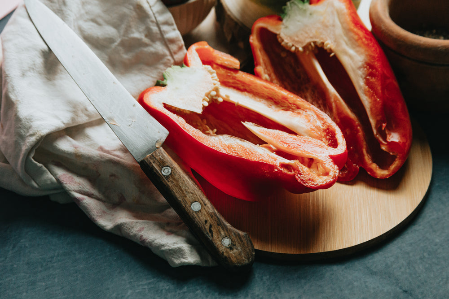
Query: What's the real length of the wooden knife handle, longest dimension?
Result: 95 mm.
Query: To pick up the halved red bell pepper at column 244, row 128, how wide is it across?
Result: 79 mm.
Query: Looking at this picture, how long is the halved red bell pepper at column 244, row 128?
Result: 139 mm.
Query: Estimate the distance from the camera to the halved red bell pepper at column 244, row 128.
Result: 393 mm.
